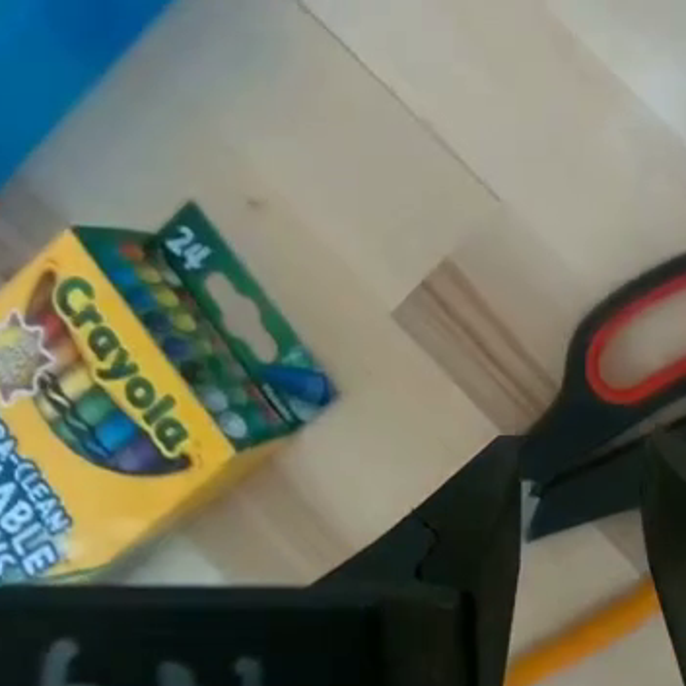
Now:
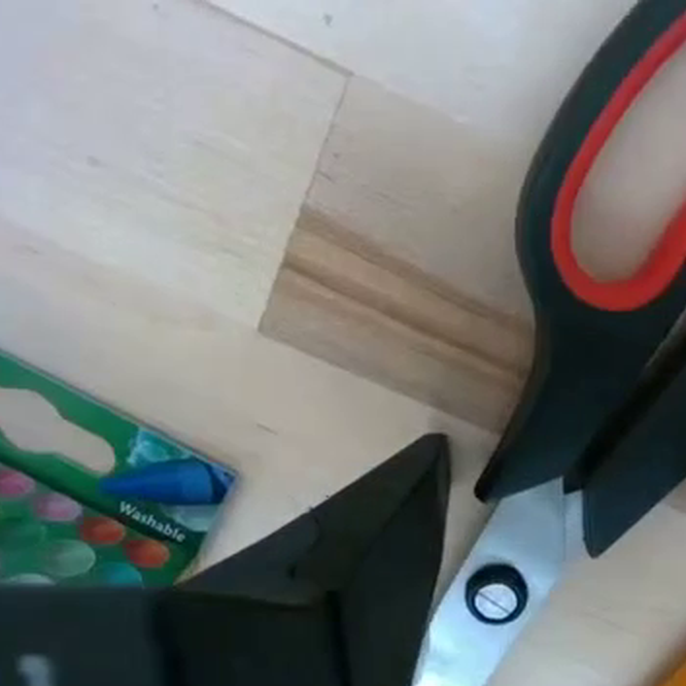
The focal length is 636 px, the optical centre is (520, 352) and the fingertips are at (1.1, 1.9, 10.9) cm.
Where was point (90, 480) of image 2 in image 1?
[255, 362]
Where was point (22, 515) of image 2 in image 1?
[221, 362]
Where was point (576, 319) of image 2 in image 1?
[585, 397]
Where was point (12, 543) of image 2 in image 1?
[216, 372]
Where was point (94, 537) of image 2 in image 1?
[249, 393]
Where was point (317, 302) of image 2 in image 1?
[434, 315]
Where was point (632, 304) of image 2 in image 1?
[618, 402]
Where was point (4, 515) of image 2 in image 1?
[214, 357]
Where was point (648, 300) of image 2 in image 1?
[627, 403]
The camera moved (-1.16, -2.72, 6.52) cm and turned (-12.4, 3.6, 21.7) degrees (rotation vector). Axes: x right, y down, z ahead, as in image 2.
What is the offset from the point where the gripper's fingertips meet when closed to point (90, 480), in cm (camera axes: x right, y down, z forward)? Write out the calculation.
Same point in image 1: (255, 362)
Lens distortion: small
Without the rotation = (255, 362) rotated by (12.4, -3.6, -21.7) degrees = (204, 334)
Shift in y = 334 − 480 = -146 px
Pixels from centre = 334 − 352 = -18 px
Depth = (focal length × move down − pixels from centre × move ahead) / shift = (636 × (-2.72) − (-18) × 6.52) / (-146) = (-1729.92 − (-117.36)) / (-146) = -1612.56 / (-146) = 11.0 cm
Right of the camera = (x − centre x) × depth / focal length = (90 − 520) × 11.0 / 636 = -7.4 cm
Down from the camera = (y − centre y) × depth / focal length = (480 − 352) × 11.0 / 636 = 2.2 cm
Offset = (right, down, depth) − fingertips = (-7.4, 2.2, 11.0) − (1.1, 1.9, 10.9) = (-8.5, 0.3, 0.1) cm
Would closing now pinch that exact spot? no
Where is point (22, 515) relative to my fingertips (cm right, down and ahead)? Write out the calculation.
Same point in image 1: (221, 362)
Lens distortion: small
Without the rotation = (221, 362) rotated by (12.4, -3.6, -21.7) degrees = (171, 347)
Shift in y = 347 − 515 = -168 px
Pixels from centre = 347 − 352 = -5 px
Depth = (focal length × move down − pixels from centre × move ahead) / shift = (636 × (-2.72) − (-5) × 6.52) / (-168) = (-1729.92 − (-32.6)) / (-168) = -1697.32 / (-168) = 10.1 cm
Right of the camera = (x − centre x) × depth / focal length = (22 − 520) × 10.1 / 636 = -7.9 cm
Down from the camera = (y − centre y) × depth / focal length = (515 − 352) × 10.1 / 636 = 2.6 cm
Offset = (right, down, depth) − fingertips = (-7.9, 2.6, 10.1) − (1.1, 1.9, 10.9) = (-9.0, 0.7, -0.8) cm
Would closing now pinch that exact spot? no
